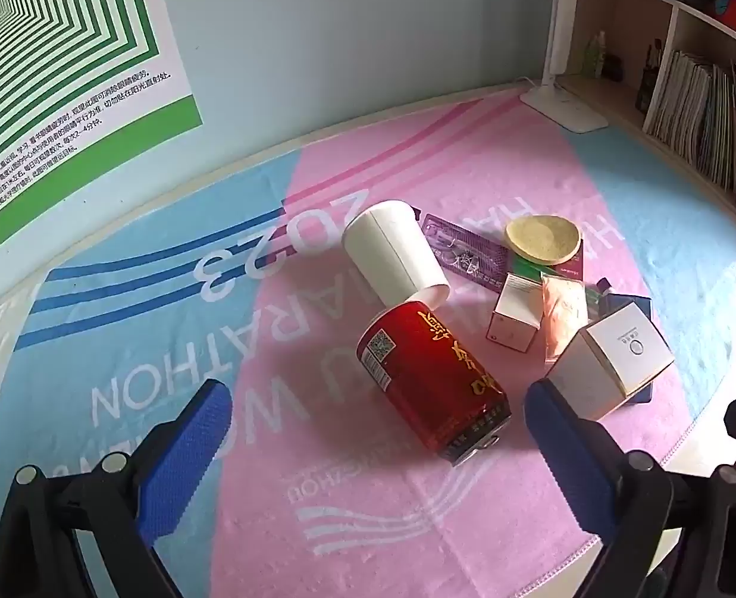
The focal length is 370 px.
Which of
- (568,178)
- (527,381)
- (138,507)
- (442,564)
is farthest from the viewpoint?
(568,178)

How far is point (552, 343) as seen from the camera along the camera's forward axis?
24.9 cm

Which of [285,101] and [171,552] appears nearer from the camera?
[171,552]

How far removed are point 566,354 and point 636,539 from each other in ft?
0.54

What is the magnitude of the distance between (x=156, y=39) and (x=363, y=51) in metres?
0.31

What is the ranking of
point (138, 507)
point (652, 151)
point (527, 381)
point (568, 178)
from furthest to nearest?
point (652, 151) → point (568, 178) → point (527, 381) → point (138, 507)

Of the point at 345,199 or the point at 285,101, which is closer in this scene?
the point at 345,199

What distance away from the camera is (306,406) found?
0.28 meters

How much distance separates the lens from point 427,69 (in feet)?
1.75

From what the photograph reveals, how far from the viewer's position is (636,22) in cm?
48.3

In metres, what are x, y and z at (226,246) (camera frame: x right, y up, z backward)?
(-0.161, 0.059, -0.395)

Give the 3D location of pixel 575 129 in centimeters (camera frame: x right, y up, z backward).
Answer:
(33.8, 27.5, -48.2)

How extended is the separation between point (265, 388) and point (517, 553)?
237 millimetres

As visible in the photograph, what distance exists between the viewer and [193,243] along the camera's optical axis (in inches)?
16.04

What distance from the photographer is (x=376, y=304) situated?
332mm

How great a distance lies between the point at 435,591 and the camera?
18.9 cm

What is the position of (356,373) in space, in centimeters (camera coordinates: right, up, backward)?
(-0.9, -6.0, -29.4)

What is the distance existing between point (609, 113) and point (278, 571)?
32.51 inches

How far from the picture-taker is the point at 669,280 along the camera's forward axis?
0.31 metres

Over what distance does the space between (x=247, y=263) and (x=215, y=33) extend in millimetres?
321

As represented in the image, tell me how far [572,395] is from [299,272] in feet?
0.89

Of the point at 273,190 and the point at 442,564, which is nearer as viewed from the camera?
the point at 442,564

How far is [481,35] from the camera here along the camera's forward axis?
1.690 ft
